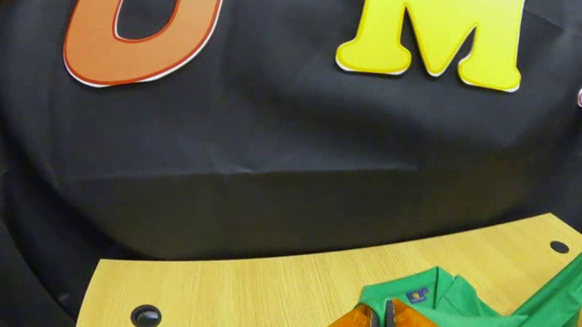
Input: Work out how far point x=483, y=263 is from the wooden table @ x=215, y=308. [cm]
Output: Around 48.0 cm
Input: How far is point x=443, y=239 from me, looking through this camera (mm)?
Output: Around 503 mm
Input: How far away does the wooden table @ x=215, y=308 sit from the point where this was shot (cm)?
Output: Around 38.6 cm
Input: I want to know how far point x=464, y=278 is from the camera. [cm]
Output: Around 39.7 cm
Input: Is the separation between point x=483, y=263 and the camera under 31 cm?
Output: No
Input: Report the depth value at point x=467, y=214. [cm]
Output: Around 50.0 cm
